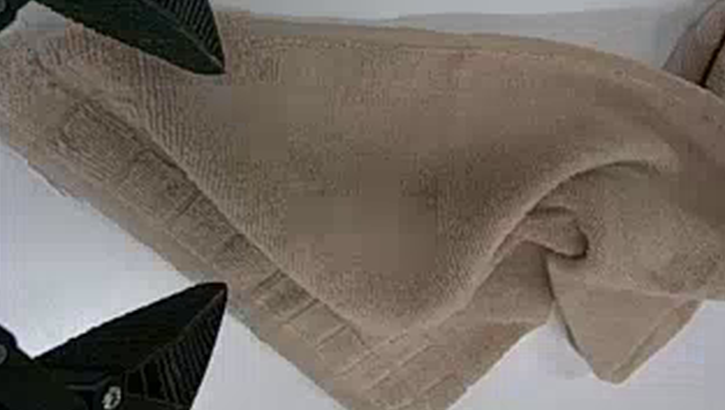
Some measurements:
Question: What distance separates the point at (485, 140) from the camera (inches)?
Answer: 10.1 in.

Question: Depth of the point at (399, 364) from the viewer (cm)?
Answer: The point at (399, 364) sits about 32.9 cm away.

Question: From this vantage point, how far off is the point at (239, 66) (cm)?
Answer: It's 21.9 cm away.

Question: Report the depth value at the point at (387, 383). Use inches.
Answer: It's 13.2 in away.

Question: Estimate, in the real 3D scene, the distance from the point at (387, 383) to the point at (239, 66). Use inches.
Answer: Straight line: 8.7 in.

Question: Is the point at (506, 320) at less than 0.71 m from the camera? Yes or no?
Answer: Yes

